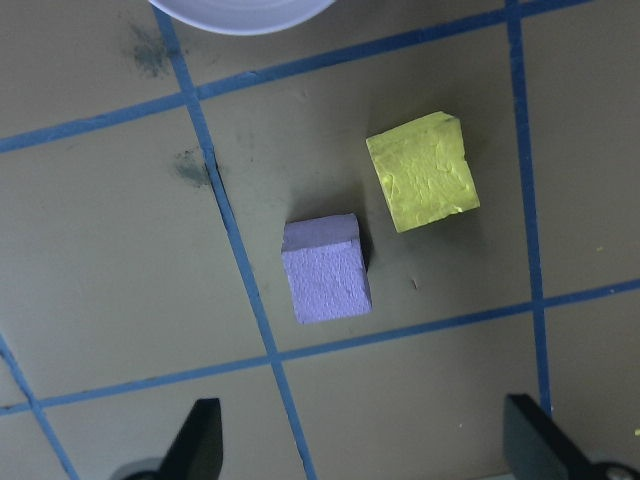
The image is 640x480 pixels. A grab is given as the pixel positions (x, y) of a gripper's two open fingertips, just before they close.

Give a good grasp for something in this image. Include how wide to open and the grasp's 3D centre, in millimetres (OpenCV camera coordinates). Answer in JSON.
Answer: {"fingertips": [[365, 186], [471, 150]], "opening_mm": 80, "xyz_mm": [66, -49, 335]}

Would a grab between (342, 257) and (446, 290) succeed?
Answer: No

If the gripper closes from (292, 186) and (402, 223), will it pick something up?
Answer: No

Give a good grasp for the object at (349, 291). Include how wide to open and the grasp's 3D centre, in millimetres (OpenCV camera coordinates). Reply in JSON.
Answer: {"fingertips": [[279, 274], [378, 256]], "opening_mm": 78, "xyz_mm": [2, 22, 357]}

